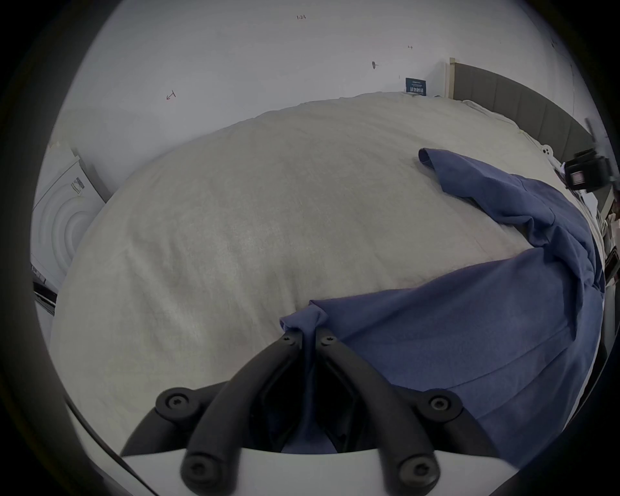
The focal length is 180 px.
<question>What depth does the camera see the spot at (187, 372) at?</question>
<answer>8.9 centimeters</answer>
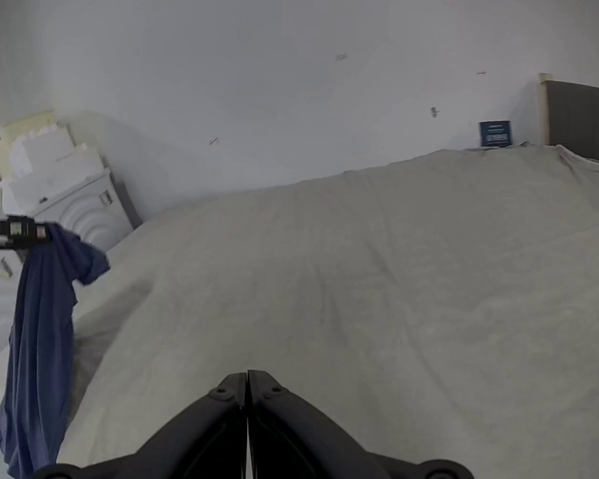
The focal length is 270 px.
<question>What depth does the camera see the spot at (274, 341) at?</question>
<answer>37.9 centimeters</answer>
